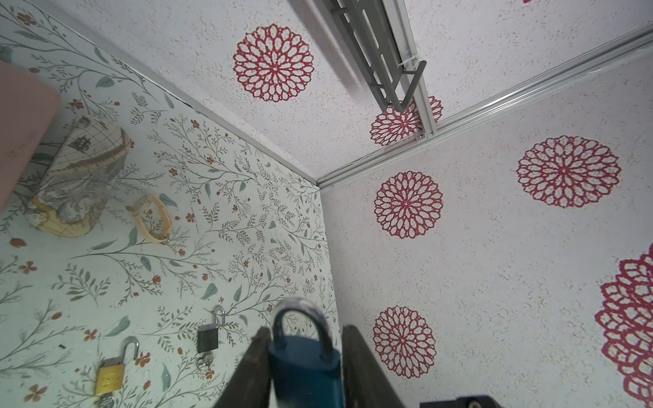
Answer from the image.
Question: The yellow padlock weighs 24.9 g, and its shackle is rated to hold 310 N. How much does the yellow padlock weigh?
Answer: The yellow padlock weighs 24.9 g.

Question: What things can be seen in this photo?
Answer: There are three padlocks, a beige ring, a clear plastic bag, a metal rack and part of a pinkish object on a floral surface with patterned panels around it.

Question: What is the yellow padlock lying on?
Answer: A pale surface with a leafy floral pattern

Question: Along the viewing direction, how far away is the black padlock at (207, 339)? In millimetres, please. Number only.
Answer: 359

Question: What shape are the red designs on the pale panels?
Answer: Round, like lacy flowers

Question: Of the point at (540, 25) and the point at (462, 370), which lies nearer to the camera?
Answer: point at (540, 25)

